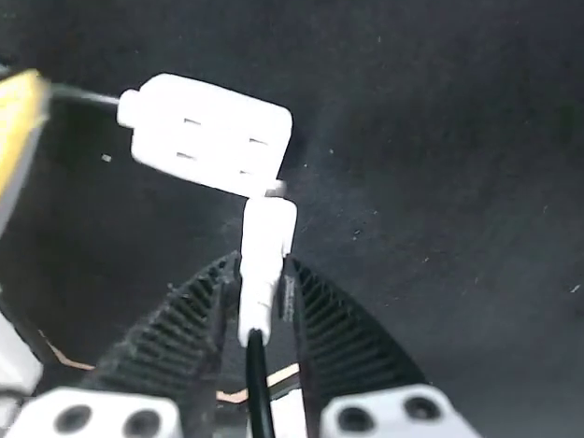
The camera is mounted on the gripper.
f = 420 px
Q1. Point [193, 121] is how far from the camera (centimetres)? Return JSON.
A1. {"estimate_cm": 13.4}

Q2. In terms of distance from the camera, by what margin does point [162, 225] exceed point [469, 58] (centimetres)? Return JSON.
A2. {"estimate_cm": 3.9}

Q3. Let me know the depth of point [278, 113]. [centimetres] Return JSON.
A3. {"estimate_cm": 13.6}

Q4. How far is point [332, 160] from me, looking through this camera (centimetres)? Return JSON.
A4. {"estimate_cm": 16.1}

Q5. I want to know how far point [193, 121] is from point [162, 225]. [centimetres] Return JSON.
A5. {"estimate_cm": 6.2}

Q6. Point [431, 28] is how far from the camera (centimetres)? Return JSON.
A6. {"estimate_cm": 13.5}

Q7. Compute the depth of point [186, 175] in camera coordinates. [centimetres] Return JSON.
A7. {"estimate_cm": 14.1}

